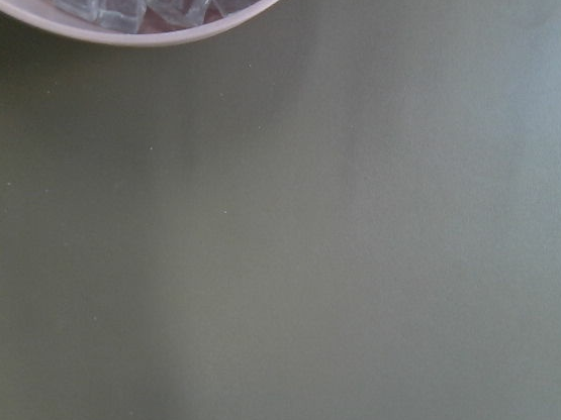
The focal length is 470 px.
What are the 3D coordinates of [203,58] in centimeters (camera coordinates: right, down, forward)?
(-4.5, -8.9, 27.0)

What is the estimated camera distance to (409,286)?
301 millimetres

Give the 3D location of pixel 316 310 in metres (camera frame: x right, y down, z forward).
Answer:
(0.023, 0.063, 0.296)

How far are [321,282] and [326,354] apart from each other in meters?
0.048

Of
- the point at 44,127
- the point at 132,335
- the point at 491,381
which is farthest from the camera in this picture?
the point at 491,381

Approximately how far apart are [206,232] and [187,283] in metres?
0.033

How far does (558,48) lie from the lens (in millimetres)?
293

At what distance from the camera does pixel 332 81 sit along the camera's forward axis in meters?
0.280

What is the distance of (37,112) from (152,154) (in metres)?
0.068

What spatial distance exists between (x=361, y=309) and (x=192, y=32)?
0.198 meters

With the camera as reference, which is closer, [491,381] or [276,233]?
[276,233]

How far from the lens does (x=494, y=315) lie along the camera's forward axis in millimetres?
309

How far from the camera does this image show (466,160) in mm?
295

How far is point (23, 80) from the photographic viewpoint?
0.260 m

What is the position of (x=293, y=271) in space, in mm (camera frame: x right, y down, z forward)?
(8, 38, 291)

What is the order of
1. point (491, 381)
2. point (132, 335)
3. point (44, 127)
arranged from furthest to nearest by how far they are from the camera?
point (491, 381)
point (132, 335)
point (44, 127)

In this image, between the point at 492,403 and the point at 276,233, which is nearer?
the point at 276,233

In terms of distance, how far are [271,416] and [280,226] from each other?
0.123 meters

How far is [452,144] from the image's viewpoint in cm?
29.3

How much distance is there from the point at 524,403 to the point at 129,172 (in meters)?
0.299

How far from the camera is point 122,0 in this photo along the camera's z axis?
220 mm

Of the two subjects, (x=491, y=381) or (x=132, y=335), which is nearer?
(x=132, y=335)

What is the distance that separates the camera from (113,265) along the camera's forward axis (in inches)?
10.97
